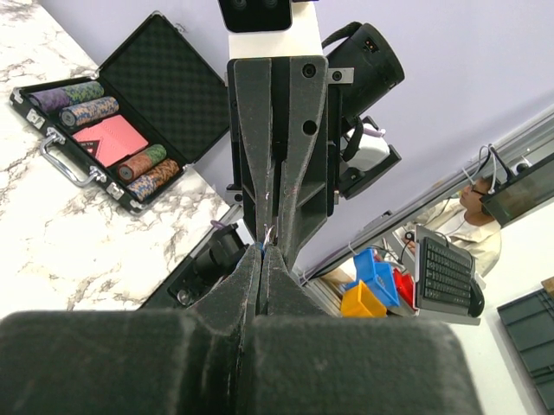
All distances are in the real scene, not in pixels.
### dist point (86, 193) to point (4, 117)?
Around 18.2 centimetres.

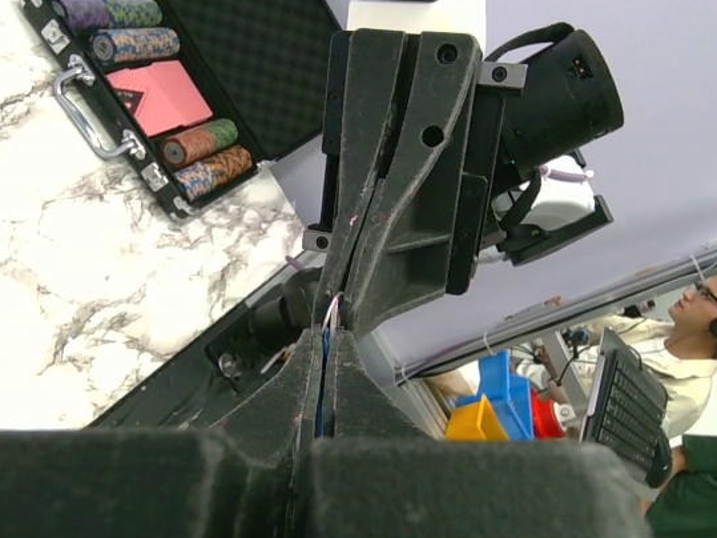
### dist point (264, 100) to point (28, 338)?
Around 49.5 centimetres.

